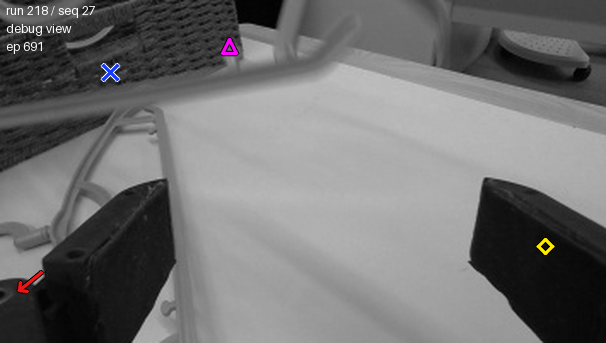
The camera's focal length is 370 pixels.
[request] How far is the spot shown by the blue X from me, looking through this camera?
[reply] 423 mm or so.
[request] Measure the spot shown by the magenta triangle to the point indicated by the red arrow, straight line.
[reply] Roughly 499 mm.
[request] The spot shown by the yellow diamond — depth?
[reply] Looks like 74 mm.
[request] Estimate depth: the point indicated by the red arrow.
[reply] About 60 mm.
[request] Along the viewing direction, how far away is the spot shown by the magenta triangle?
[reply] Estimated at 516 mm.
